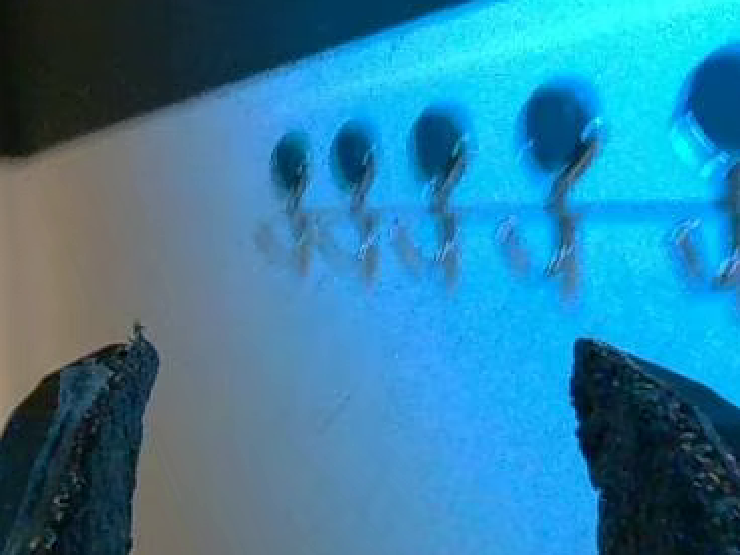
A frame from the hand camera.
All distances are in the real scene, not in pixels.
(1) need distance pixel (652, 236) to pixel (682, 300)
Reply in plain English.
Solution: Pixel (652, 236) and pixel (682, 300) are 0.014 meters apart.
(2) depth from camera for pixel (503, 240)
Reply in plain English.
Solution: The camera sees pixel (503, 240) at a depth of 0.195 meters.
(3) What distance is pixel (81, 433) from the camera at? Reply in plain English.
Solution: Pixel (81, 433) is at a depth of 0.083 meters.
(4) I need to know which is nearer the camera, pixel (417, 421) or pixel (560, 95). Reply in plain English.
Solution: For pixel (417, 421) versus pixel (560, 95), closer to the camera is pixel (560, 95).
